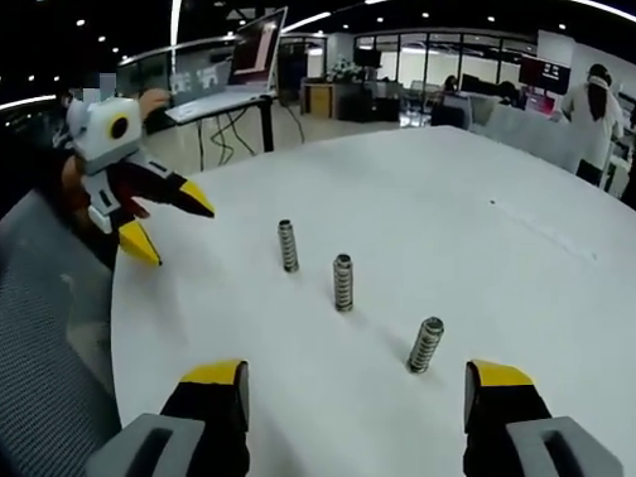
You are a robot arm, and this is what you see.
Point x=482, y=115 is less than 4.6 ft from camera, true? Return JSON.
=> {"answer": false}
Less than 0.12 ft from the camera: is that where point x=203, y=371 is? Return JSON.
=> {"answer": false}
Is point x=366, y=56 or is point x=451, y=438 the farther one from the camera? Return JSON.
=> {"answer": "point x=366, y=56"}
